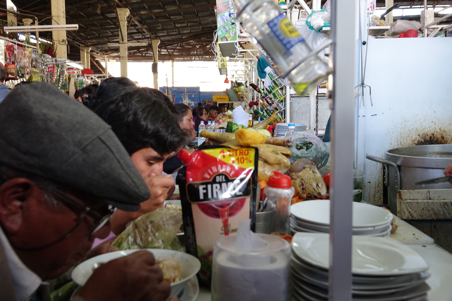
Checking the eyeglasses against the plastic bag @ column 152, row 231, the farther from the camera turns out to be the plastic bag.
In the real scene, the plastic bag @ column 152, row 231 and the white plate @ column 362, row 255 are separated by 0.395 m, point to point.
Straight-line distance, the eyeglasses @ column 85, row 210 to the white ceramic bowl @ column 180, row 256: 0.204 m.
